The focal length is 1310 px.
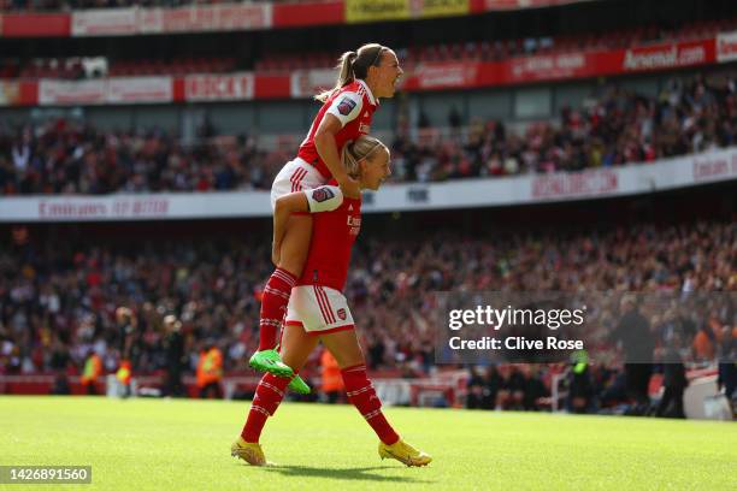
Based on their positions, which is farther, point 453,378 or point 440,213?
point 440,213

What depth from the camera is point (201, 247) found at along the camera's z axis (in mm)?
48969

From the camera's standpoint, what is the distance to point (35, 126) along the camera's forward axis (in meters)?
51.2

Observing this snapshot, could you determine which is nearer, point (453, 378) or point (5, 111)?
point (453, 378)

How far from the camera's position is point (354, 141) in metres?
9.23

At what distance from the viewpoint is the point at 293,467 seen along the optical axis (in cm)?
887

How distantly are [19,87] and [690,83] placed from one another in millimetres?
26009

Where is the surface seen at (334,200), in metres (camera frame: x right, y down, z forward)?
(-0.23, -0.31, 8.85)

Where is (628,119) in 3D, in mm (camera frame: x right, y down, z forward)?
(7925, -3843, 40000)

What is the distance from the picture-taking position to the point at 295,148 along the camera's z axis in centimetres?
4781

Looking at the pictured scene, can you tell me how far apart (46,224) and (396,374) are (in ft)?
73.0

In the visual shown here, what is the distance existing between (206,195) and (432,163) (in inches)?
327

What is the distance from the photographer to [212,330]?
40.4m

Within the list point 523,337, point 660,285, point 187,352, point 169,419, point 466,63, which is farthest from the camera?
point 466,63

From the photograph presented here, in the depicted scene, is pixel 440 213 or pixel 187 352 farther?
pixel 440 213

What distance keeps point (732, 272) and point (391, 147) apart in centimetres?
1956

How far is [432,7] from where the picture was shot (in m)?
46.4

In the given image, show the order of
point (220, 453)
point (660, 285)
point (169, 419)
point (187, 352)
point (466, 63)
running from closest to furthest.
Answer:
point (220, 453) → point (169, 419) → point (660, 285) → point (187, 352) → point (466, 63)

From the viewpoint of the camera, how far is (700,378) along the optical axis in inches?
888

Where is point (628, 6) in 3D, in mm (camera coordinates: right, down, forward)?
(8712, -8024, 43969)

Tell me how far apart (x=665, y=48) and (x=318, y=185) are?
110ft

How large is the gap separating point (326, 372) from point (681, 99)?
47.0 feet

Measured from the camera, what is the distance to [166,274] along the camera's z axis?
151 feet
